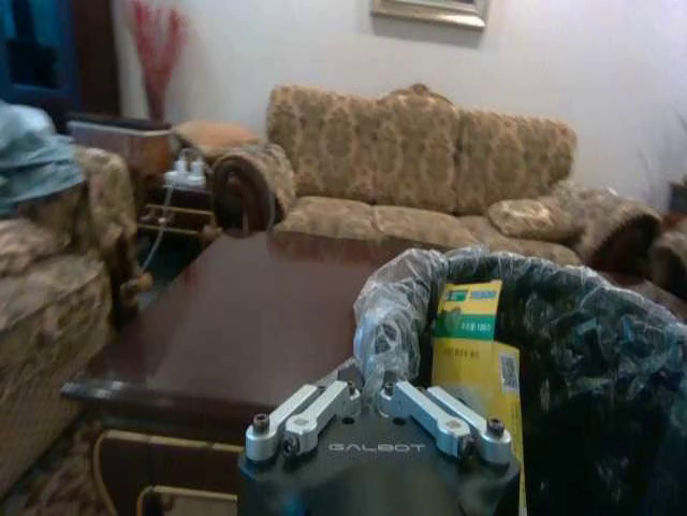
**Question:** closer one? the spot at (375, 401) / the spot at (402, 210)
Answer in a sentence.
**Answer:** The spot at (375, 401) is the nearer one.

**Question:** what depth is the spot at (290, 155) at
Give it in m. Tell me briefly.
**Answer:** Looks like 2.30 m.

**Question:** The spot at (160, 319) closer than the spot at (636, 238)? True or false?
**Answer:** True.

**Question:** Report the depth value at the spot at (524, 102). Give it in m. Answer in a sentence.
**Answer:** It's 2.51 m away.

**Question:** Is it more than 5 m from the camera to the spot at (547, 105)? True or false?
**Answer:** False.

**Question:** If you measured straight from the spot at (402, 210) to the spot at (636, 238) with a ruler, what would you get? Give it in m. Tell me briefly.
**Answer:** 1.22 m

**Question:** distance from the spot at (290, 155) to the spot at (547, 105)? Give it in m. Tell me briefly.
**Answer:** About 1.87 m apart.

